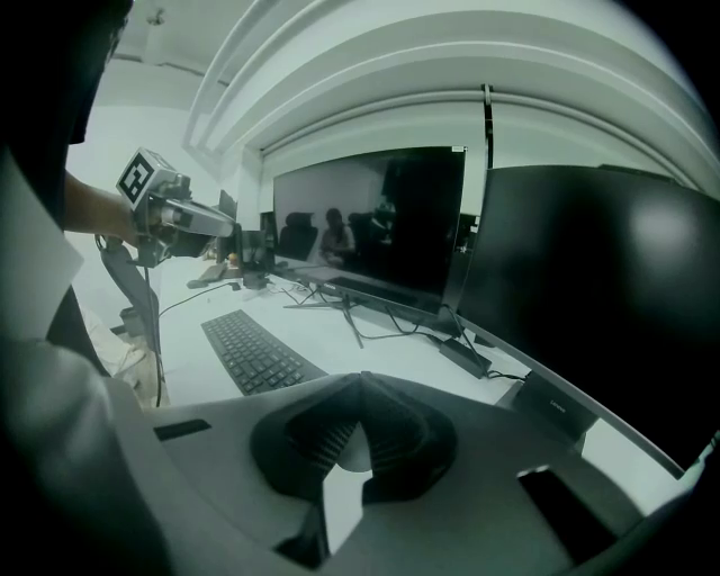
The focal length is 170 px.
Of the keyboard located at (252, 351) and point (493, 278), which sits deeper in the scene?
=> the keyboard located at (252, 351)
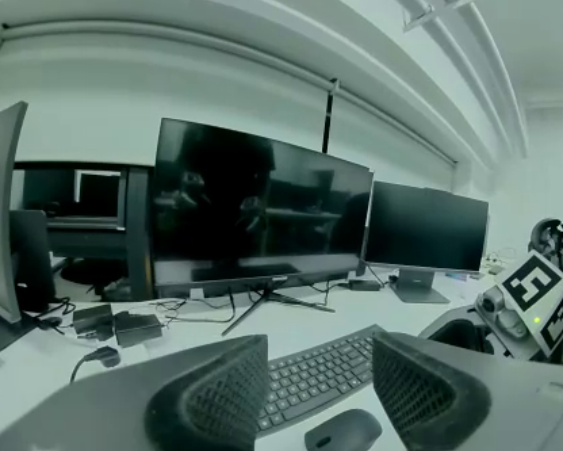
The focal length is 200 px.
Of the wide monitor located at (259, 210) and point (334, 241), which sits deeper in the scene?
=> point (334, 241)
